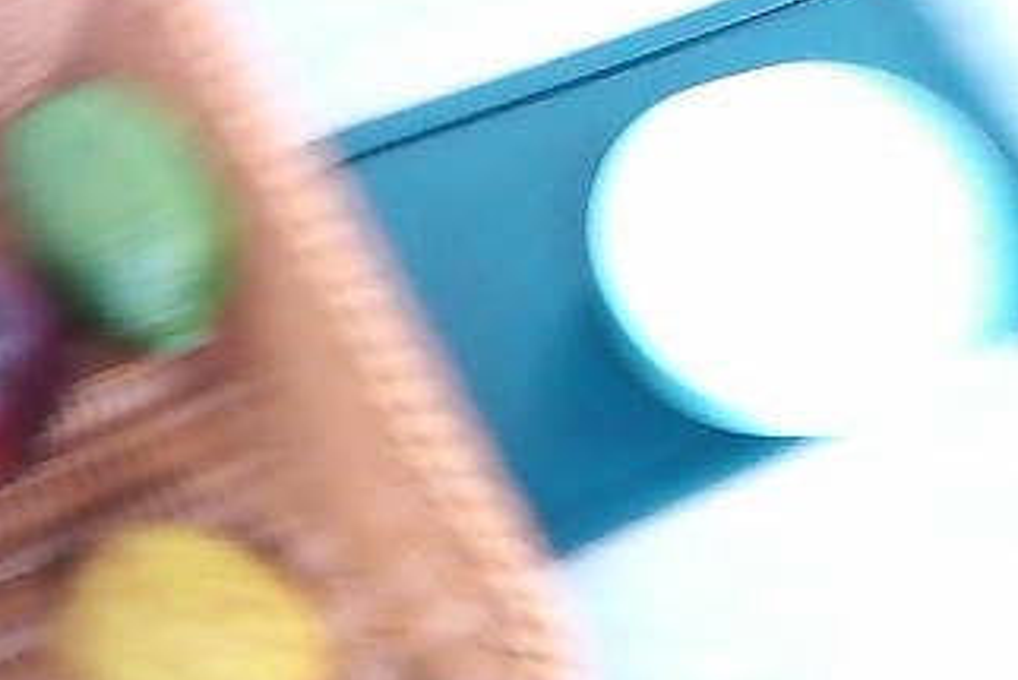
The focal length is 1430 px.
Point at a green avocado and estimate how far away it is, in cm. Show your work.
Pixel: (118, 210)
Edge pixels: (60, 94), (187, 348)
Apparent span = sqrt((187 - 60)**2 + (348 - 94)**2) = 284 px
Actual span ~ 7.5 cm
Distance from the camera = focal length * actual span / apparent span = 1430 * 7.5 / 284 = 37.8 cm
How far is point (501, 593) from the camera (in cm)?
37.1
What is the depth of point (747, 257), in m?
0.44
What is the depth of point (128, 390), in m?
0.42
